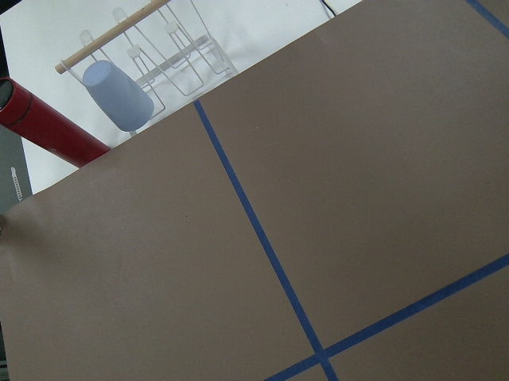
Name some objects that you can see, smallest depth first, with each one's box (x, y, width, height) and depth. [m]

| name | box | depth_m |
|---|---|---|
| red thermos bottle | [0, 78, 110, 89] | 0.541 |
| blue plastic cup | [83, 60, 71, 72] | 0.614 |

